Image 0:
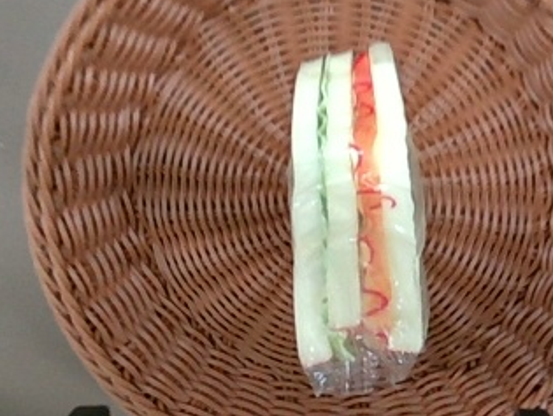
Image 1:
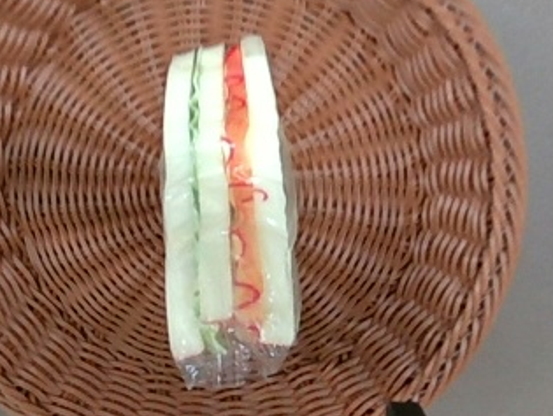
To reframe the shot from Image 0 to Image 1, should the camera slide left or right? right
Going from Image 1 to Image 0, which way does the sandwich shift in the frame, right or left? right
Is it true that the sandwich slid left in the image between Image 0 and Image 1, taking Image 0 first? yes
